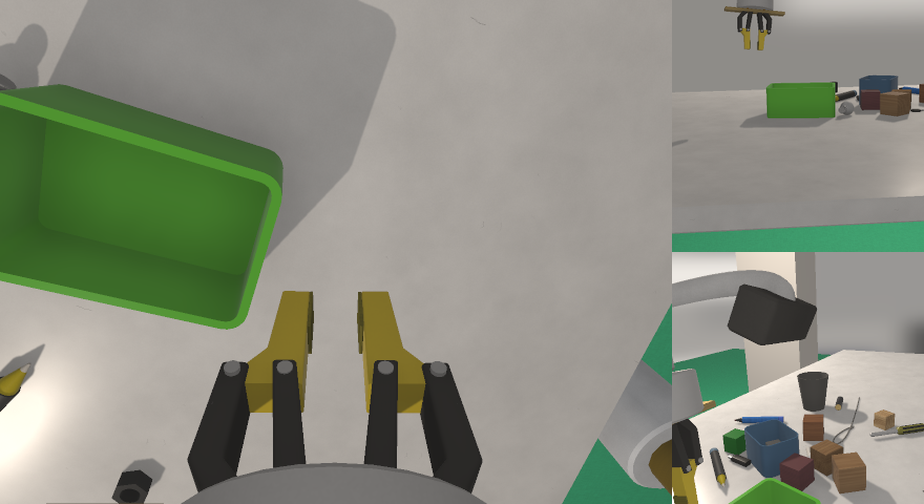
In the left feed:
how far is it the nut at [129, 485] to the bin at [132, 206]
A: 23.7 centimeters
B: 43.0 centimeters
A: 23.7 centimeters
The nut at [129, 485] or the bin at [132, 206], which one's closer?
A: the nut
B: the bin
B: the bin
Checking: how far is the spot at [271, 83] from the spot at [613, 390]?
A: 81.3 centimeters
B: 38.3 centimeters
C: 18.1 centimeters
B: 38.3 centimeters
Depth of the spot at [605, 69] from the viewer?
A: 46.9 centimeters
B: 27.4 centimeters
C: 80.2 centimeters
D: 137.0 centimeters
B: 27.4 centimeters
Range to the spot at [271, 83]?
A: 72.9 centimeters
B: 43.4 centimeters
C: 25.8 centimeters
C: 25.8 centimeters
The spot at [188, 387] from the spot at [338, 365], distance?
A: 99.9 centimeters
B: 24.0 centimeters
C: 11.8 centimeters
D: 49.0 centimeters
C: 11.8 centimeters
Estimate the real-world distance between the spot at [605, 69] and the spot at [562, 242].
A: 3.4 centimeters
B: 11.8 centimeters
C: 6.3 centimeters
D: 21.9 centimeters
B: 11.8 centimeters
